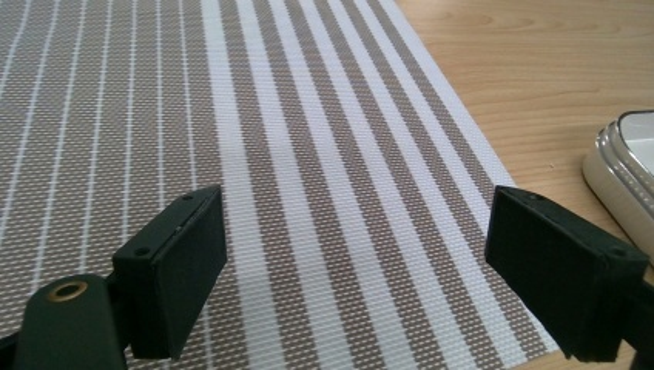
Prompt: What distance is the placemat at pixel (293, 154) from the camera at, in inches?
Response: 6.3 in

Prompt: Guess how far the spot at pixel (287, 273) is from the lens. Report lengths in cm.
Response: 12.8 cm

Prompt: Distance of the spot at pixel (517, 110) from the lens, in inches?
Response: 8.7 in

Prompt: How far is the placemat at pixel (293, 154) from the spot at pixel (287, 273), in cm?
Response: 5.8 cm

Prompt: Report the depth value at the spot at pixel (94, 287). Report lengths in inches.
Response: 2.4 in

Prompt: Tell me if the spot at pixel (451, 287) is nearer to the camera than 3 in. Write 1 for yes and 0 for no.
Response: 0

